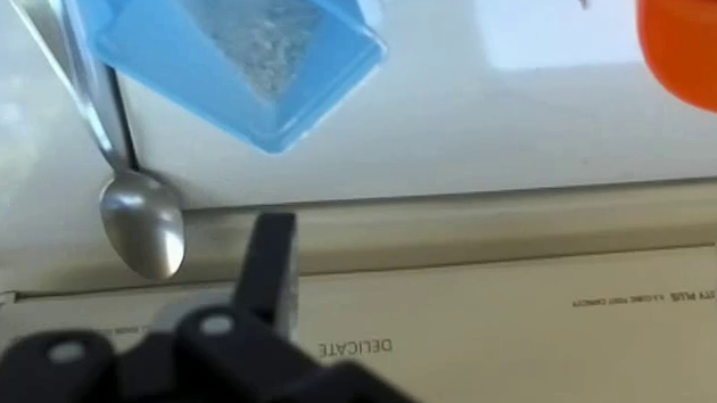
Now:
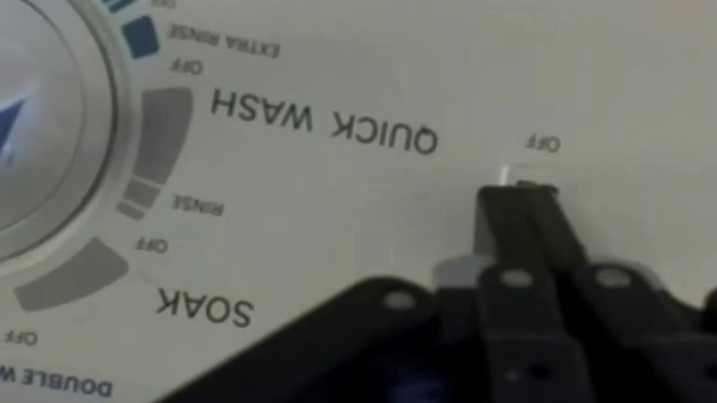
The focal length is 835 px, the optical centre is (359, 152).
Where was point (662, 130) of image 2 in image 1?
[599, 392]
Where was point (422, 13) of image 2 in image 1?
[468, 367]
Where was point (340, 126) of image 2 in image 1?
out of view
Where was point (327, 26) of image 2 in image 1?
[426, 388]
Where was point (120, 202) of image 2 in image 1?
out of view
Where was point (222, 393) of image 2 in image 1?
on the gripper
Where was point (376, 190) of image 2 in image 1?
out of view
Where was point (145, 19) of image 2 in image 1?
out of view
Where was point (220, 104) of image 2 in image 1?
out of view
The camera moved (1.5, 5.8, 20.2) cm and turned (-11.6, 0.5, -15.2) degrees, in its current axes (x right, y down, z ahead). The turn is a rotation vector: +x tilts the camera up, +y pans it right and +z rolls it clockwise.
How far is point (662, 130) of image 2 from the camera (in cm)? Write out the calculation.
Match in image 1: (599, 392)
Lens distortion: small
With the camera's turn undone = (599, 392) rotated by (11.6, -0.5, 15.2) degrees = (535, 269)
Disparity in y = 269 - 130 = 139 px
Pixels from centre = 269 - 152 = 117 px
Depth = (focal length * move down - pixels from centre * move ahead) / disparity = (835 * 5.8 - 117 * 20.2) / 139 = (4843 - 2363.4) / 139 = 2479.6 / 139 = 17.8 cm
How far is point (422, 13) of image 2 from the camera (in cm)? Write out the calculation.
Match in image 1: (468, 367)
Lens distortion: small
With the camera's turn undone = (468, 367) rotated by (11.6, -0.5, 15.2) degrees = (421, 214)
Disparity in y = 214 - 13 = 201 px
Pixels from centre = 214 - 152 = 62 px
Depth = (focal length * move down - pixels from centre * move ahead) / disparity = (835 * 5.8 - 62 * 20.2) / 201 = (4843 - 1252.4) / 201 = 3590.6 / 201 = 17.9 cm
